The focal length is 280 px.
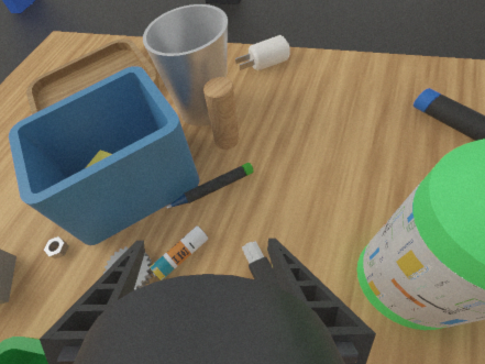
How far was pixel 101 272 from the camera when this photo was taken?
0.708ft

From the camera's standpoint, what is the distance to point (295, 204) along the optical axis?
9.53 inches

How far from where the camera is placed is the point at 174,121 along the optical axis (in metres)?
0.201

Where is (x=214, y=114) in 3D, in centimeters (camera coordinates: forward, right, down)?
(24.6, -2.6, -5.6)

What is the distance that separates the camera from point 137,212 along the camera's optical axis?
0.762ft

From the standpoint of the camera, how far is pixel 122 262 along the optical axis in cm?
13.0

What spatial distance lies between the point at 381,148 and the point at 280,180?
9.3cm

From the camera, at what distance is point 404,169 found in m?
0.255

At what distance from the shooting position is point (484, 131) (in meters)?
0.253

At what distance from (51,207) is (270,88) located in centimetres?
24.8

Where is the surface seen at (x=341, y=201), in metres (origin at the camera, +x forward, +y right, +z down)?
(0.241, 0.079, 0.018)

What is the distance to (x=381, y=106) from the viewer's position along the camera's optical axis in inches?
11.71
